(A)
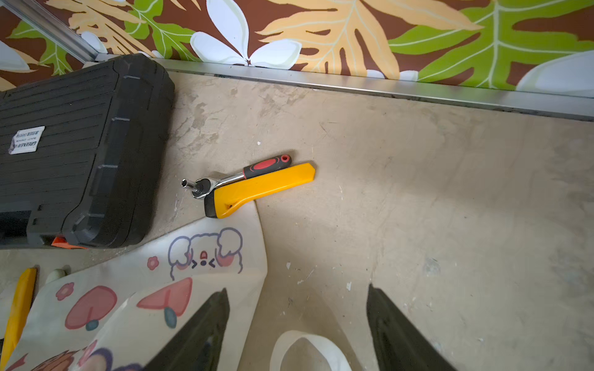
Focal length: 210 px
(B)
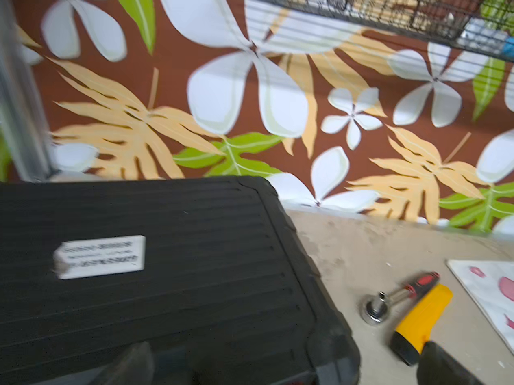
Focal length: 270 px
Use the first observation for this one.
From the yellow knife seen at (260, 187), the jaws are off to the right as seen in the photo.
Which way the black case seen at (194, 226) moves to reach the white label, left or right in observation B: left.
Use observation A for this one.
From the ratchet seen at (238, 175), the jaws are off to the right as seen in the photo.
